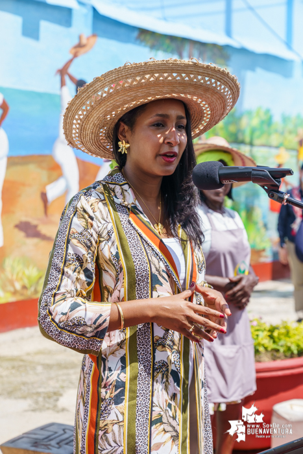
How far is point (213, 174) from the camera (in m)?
1.87
